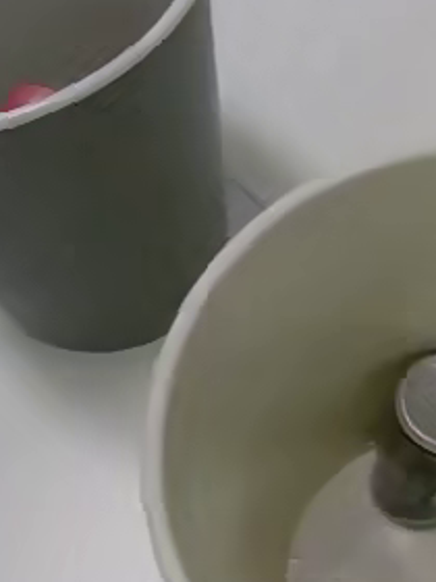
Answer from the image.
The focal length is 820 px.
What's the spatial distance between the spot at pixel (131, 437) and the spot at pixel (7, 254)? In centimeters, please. 14.5 centimeters
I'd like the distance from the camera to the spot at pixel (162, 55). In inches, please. 12.7 inches
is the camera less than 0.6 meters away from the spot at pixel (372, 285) yes
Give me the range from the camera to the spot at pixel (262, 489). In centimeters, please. 35.9 centimeters
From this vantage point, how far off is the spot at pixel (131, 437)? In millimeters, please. 486 millimeters
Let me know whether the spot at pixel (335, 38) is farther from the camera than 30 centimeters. yes
